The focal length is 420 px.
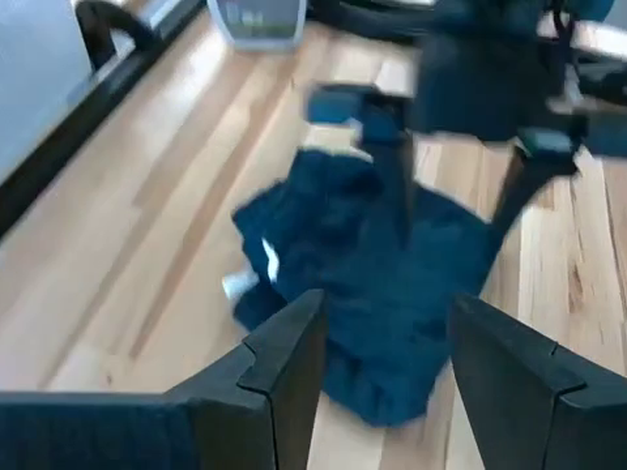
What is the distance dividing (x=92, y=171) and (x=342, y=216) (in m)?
0.229

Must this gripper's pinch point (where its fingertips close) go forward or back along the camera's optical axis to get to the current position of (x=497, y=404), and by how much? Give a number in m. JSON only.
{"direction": "back", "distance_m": 0.034}

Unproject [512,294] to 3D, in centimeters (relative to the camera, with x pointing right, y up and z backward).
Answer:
(17.0, -5.1, -34.5)

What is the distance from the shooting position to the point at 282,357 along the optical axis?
6.9cm

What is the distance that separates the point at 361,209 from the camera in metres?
0.351

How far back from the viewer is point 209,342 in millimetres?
315

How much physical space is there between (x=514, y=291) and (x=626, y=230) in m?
0.151

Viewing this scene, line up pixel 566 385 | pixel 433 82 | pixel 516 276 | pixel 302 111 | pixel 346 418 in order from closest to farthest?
1. pixel 566 385
2. pixel 433 82
3. pixel 346 418
4. pixel 516 276
5. pixel 302 111

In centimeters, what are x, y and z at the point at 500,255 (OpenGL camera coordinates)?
(16.8, -1.8, -36.5)

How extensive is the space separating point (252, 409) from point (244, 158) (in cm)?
37.8

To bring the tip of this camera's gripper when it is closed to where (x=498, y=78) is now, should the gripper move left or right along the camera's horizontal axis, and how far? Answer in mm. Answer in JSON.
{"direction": "right", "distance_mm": 54}

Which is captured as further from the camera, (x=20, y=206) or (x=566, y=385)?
(x=20, y=206)

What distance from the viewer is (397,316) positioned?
0.307 meters

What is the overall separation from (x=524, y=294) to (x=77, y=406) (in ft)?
1.213

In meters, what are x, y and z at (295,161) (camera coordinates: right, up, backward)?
(-0.015, 0.066, -0.381)

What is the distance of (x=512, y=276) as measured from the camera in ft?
1.163

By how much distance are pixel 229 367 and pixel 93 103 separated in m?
0.437

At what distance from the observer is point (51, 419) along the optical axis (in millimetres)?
36

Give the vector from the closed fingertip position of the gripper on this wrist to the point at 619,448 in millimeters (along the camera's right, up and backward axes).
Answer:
(15, -5, 63)

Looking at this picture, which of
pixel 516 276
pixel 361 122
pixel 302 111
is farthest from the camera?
pixel 302 111

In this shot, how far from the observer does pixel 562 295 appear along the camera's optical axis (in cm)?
34.5

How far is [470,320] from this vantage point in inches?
3.34

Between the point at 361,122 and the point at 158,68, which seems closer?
the point at 361,122

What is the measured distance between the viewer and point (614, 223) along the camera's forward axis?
39.0 cm

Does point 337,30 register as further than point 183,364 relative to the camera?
Yes

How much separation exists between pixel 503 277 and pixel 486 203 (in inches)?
3.21

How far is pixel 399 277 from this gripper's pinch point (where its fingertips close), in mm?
222
